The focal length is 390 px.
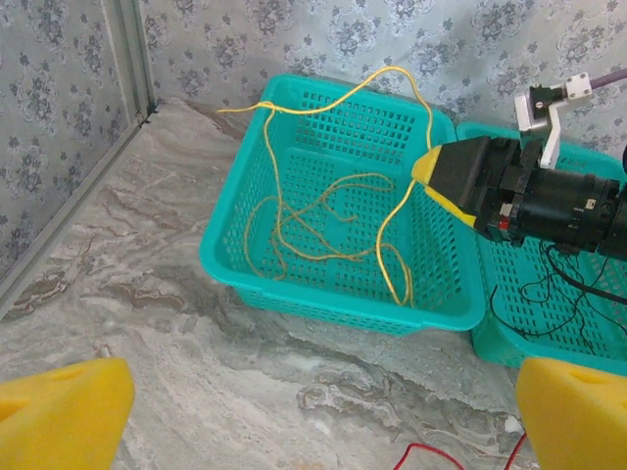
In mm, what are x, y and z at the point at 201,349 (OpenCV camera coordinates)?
(-117, 114, 383)

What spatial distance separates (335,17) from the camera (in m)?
0.506

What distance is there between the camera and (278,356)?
1.291ft

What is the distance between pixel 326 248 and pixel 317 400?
0.185m

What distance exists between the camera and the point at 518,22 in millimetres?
478

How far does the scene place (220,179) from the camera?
1.752ft

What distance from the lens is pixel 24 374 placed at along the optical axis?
34.0 centimetres

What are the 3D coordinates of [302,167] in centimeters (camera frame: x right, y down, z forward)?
(-2.4, -10.1, 57.4)

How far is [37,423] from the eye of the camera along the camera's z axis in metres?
0.065

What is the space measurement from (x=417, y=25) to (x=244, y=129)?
292 millimetres

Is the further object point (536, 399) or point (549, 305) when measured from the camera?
point (549, 305)

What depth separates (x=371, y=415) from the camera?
374 mm

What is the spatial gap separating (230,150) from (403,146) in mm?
260

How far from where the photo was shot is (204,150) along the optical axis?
0.565 m

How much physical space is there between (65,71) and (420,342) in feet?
1.744

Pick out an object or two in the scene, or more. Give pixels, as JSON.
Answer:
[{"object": "yellow cable", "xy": [323, 245]}]

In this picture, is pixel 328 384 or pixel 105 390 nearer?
pixel 105 390

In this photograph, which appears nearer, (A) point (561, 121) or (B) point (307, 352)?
(B) point (307, 352)
